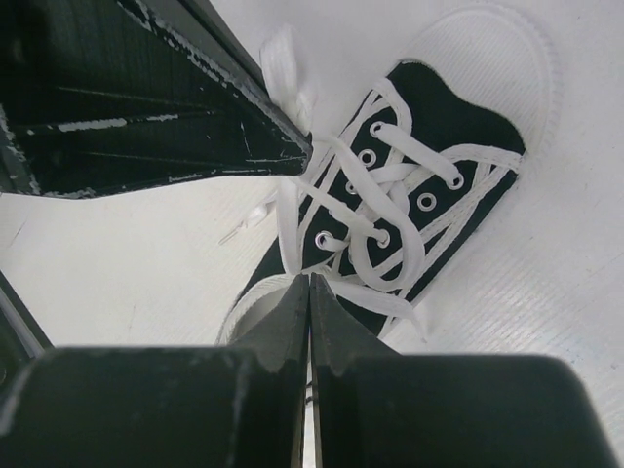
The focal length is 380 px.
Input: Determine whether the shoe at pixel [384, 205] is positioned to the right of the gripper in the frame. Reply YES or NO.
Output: YES
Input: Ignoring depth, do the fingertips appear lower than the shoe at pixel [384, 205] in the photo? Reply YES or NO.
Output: YES
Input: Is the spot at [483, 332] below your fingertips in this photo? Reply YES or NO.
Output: YES
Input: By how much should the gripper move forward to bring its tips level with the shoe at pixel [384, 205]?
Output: 0.032 m
